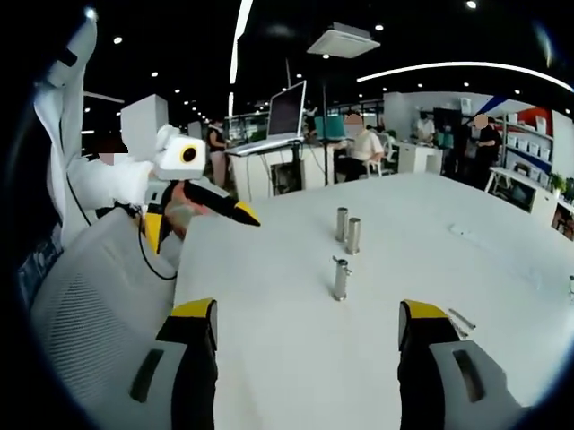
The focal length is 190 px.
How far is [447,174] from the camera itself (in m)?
2.916

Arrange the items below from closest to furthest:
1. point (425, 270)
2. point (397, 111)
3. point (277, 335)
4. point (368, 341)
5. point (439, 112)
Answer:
1. point (368, 341)
2. point (277, 335)
3. point (425, 270)
4. point (439, 112)
5. point (397, 111)

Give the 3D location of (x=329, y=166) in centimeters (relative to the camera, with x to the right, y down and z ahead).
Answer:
(37.9, -63.1, 217.9)

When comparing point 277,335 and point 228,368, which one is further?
point 277,335

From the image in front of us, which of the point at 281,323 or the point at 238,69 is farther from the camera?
the point at 238,69

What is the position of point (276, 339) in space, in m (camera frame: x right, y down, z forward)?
(-0.024, 0.137, 0.186)

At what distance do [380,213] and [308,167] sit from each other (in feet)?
5.815

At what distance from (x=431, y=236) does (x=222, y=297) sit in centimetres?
41.4

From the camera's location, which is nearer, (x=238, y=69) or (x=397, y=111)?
(x=238, y=69)

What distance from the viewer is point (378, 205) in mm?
505

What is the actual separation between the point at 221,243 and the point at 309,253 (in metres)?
0.192

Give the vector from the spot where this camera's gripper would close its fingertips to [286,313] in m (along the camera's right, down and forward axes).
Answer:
(-0.018, 0.058, 0.095)

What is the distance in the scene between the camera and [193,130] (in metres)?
4.280

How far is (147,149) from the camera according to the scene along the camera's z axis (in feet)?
9.519

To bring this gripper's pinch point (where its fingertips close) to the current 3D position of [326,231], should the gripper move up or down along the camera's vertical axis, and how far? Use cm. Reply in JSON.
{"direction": "up", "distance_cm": 3.6}

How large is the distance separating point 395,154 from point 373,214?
3.364m

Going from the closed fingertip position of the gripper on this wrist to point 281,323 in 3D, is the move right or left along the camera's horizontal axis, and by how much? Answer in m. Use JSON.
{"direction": "left", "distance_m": 0.024}

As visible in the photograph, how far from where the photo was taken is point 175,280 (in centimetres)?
29.1

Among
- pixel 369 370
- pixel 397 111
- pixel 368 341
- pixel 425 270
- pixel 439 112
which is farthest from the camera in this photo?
pixel 397 111

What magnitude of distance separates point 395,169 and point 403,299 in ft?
11.712

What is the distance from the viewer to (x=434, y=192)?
586 millimetres

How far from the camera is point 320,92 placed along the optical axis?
1.713 meters

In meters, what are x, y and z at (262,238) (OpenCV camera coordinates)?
(-0.074, 0.040, 0.394)

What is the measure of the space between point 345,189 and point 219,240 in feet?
1.480

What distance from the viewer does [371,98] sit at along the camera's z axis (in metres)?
4.462

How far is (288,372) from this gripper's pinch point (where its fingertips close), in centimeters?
9.6

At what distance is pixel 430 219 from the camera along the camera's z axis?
406 mm
